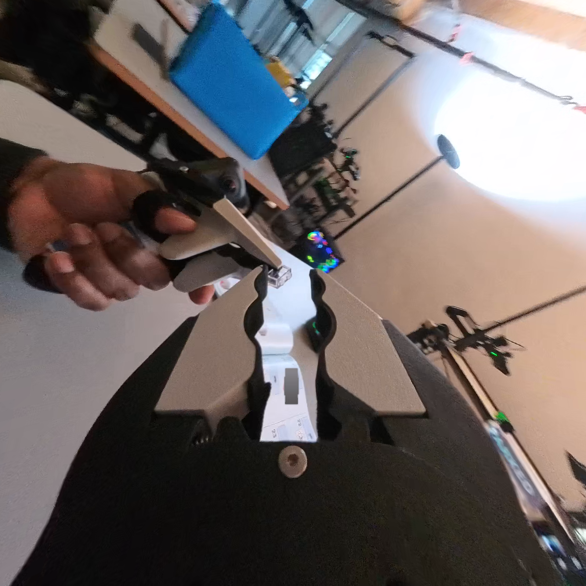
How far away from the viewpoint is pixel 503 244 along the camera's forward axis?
2275 millimetres

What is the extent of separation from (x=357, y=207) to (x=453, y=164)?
45.61 inches

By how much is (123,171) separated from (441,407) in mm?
234

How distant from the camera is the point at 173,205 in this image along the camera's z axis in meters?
0.17

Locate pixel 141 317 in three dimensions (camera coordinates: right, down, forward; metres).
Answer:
(-0.163, 0.026, 0.263)

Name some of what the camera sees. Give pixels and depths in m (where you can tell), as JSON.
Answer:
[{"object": "pale worktop", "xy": [62, 365], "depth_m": 0.193}, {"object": "small clear transparent lego brick", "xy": [280, 275]}]

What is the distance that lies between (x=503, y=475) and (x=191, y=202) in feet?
0.67

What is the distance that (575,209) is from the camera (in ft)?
6.66

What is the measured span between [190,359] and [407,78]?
188.83 inches

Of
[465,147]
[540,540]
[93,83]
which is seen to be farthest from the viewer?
[465,147]

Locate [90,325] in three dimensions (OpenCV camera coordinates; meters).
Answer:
(-0.184, 0.029, 0.223)

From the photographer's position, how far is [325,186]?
2710 mm

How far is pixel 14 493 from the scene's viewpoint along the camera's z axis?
14.6 cm

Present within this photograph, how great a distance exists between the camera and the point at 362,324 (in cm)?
9.3

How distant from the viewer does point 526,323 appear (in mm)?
2048

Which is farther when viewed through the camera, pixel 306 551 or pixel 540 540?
pixel 540 540

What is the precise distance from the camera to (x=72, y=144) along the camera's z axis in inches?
12.45

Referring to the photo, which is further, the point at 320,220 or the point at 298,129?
the point at 320,220
